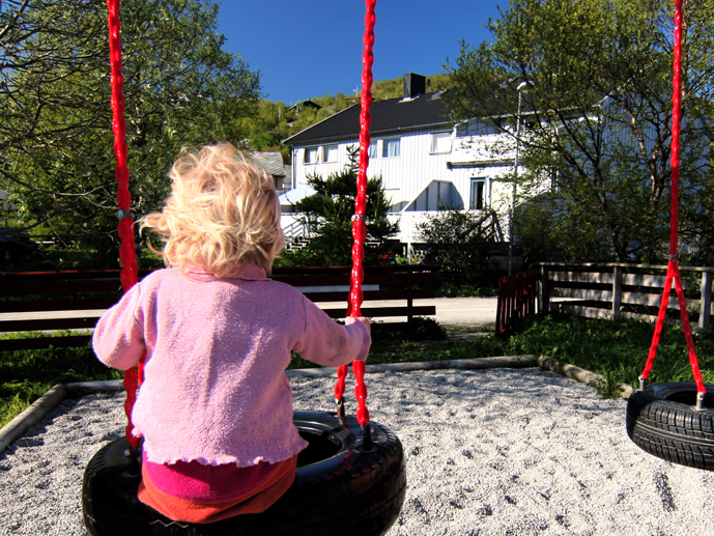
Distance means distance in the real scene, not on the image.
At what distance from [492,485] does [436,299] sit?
493 inches

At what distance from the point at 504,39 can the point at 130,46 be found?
22.6 feet

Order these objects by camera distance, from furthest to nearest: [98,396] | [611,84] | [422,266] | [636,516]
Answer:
[611,84] > [422,266] > [98,396] > [636,516]

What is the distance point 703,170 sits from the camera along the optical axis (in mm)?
11555

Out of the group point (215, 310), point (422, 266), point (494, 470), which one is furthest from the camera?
point (422, 266)

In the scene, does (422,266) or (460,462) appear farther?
(422,266)

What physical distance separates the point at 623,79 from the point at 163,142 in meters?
7.78

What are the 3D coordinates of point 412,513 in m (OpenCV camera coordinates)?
(0.31, 1.34, 3.50)

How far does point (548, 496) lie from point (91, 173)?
6.53 meters

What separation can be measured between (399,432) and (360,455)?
309 centimetres

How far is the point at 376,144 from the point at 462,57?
19.1 meters

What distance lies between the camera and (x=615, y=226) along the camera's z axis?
11586 millimetres

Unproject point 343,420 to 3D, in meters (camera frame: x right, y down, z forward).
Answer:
(-0.04, 0.52, 2.24)

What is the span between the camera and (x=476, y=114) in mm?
12935

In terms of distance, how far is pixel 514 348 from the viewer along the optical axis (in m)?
8.45

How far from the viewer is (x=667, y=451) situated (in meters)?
2.63

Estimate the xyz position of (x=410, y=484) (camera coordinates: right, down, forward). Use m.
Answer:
(0.33, 1.32, 3.92)

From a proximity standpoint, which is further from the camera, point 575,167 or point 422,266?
point 575,167

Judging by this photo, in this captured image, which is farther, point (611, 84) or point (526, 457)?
point (611, 84)

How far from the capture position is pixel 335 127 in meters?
38.2

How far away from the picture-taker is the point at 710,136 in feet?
36.4

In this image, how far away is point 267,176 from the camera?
1735 mm

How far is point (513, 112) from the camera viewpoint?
504 inches
